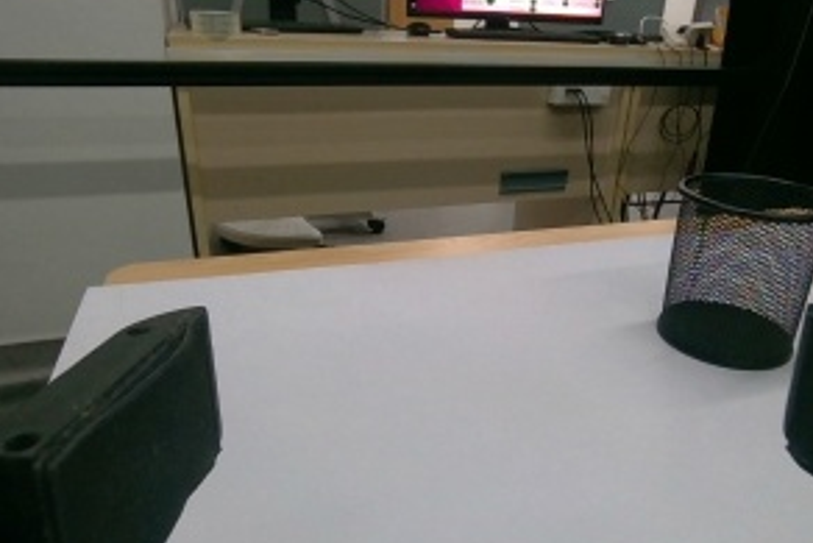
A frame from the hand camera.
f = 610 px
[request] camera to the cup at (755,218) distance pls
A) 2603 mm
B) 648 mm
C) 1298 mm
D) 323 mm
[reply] D) 323 mm
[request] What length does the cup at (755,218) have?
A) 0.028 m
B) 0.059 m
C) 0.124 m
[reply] C) 0.124 m
